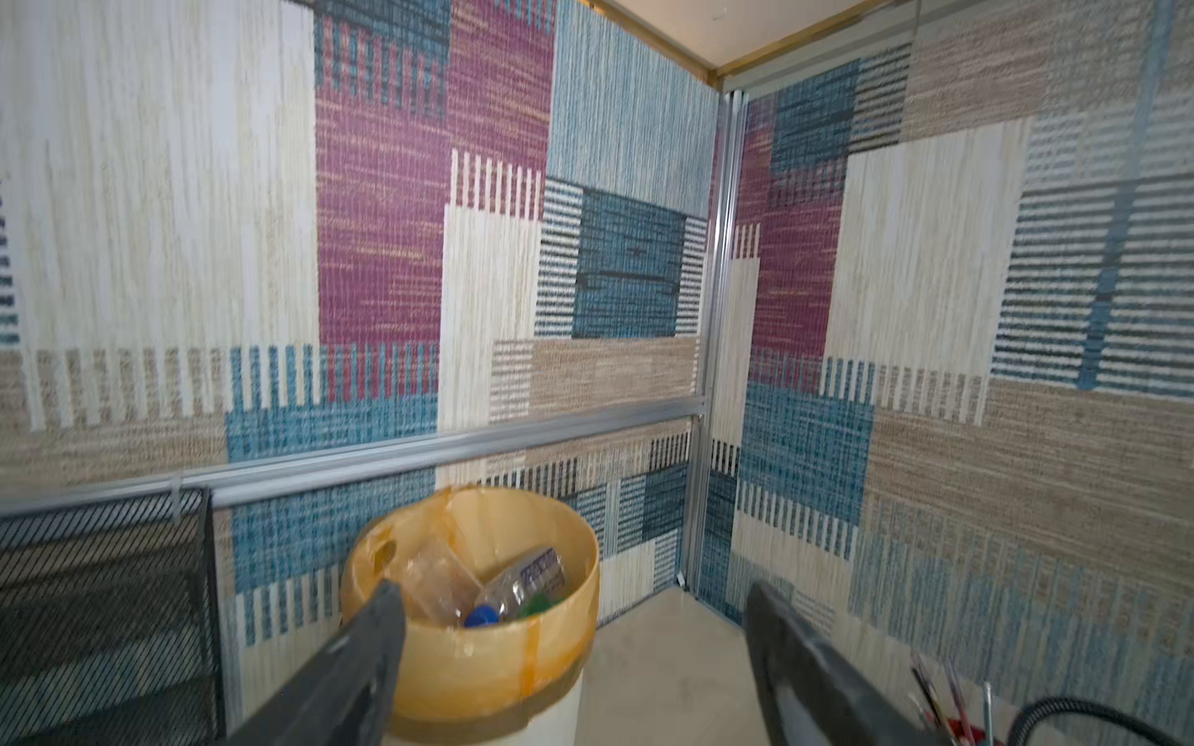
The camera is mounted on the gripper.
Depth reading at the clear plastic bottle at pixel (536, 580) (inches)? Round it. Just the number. 19
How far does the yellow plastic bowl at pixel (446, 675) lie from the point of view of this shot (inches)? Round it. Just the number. 13
